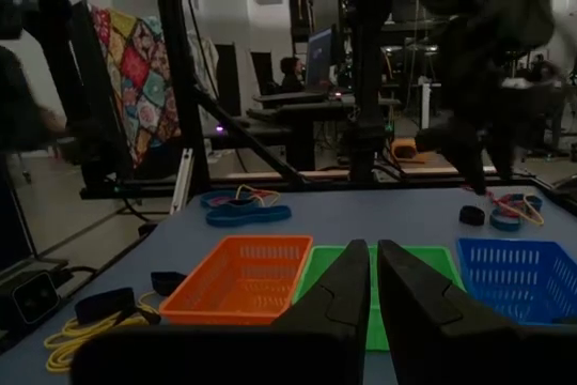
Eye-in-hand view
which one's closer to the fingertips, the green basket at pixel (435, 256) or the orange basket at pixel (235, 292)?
the green basket
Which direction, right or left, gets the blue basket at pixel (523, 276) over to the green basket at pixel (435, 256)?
left
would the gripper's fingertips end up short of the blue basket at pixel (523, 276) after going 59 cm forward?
no
